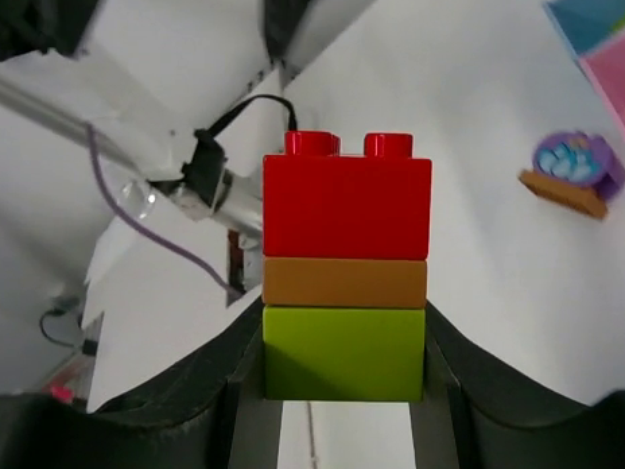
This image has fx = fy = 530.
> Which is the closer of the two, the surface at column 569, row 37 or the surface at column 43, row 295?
the surface at column 569, row 37
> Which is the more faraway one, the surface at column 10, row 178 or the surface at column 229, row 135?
the surface at column 10, row 178
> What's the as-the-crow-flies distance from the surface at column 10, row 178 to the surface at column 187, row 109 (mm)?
~416 mm
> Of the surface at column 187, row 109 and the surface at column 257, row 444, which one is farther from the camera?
the surface at column 187, row 109
